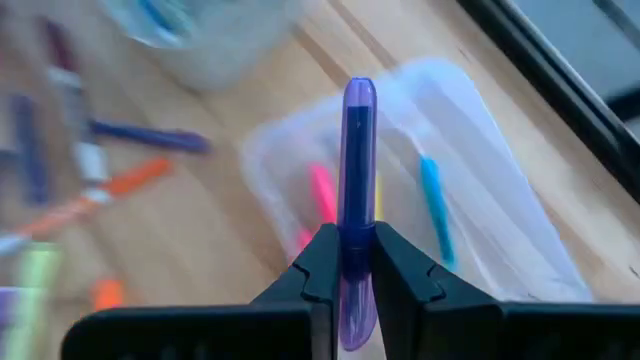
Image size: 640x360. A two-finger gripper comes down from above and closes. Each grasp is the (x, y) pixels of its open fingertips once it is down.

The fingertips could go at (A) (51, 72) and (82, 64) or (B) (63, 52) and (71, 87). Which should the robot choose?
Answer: A

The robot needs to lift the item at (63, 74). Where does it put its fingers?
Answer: [[46, 75], [87, 64]]

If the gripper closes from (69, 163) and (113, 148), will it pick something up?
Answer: Yes

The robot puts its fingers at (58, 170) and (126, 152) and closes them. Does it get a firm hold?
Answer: Yes

